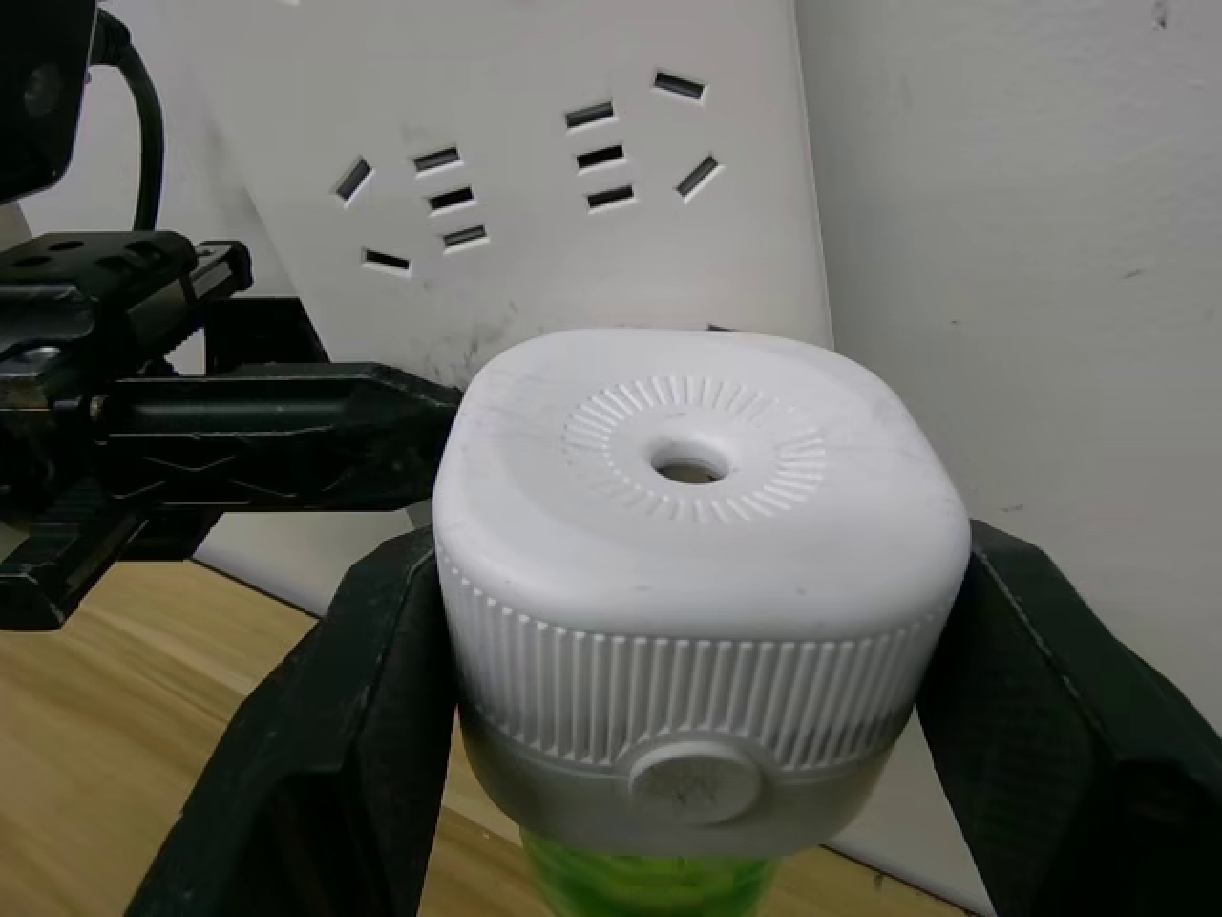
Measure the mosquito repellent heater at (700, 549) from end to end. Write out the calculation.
Actual size: about 6.6 cm
Opposite edges: (692, 857), (707, 333)
Size in pixels = sqrt((707 - 692)^2 + (857 - 333)^2) = 524 px
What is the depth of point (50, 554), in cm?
11.3
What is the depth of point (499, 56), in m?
0.102
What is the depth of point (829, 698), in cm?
7.0
